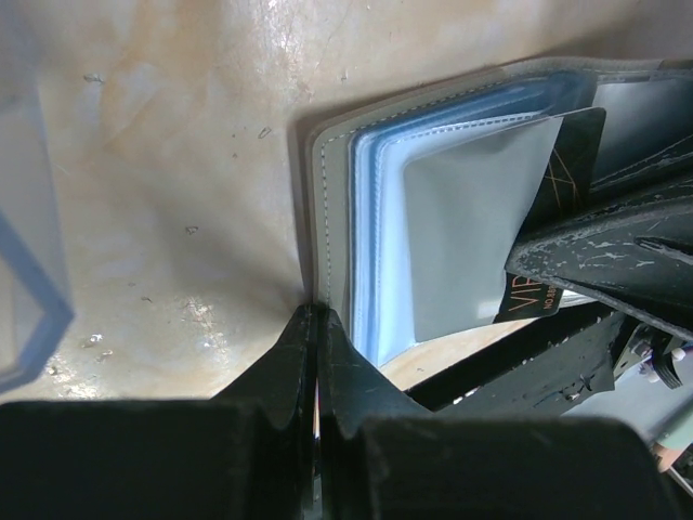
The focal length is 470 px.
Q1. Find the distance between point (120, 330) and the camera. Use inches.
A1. 4.6 inches

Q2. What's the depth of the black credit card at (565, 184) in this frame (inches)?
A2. 5.7 inches

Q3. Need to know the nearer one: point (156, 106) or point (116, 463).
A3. Point (116, 463)

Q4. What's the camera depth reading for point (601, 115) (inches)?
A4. 5.2 inches

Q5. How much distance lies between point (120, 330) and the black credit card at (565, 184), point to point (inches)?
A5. 5.3 inches

